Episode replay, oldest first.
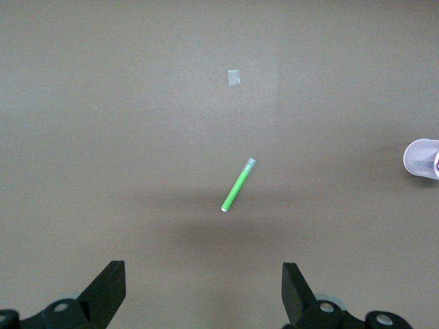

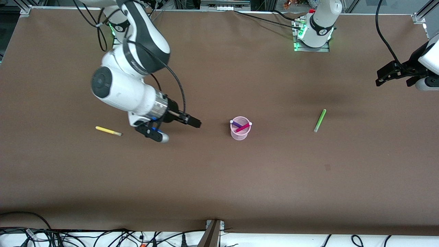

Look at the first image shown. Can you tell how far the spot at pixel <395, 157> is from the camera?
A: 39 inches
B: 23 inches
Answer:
B
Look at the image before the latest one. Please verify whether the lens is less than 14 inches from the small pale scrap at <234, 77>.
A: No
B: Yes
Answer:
A
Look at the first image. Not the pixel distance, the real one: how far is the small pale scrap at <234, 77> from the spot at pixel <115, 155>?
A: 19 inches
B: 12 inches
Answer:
B
